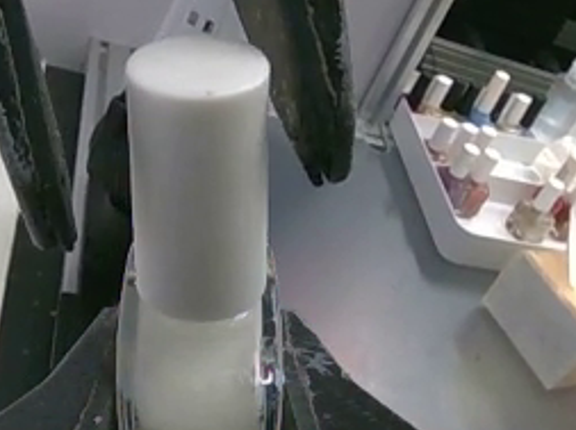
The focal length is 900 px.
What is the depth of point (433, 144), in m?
0.856
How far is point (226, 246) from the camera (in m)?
0.106
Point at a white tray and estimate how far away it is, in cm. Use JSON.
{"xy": [476, 242], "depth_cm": 77.8}
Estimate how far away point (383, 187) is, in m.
0.848
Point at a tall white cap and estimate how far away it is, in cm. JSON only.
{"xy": [194, 85], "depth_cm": 9.5}
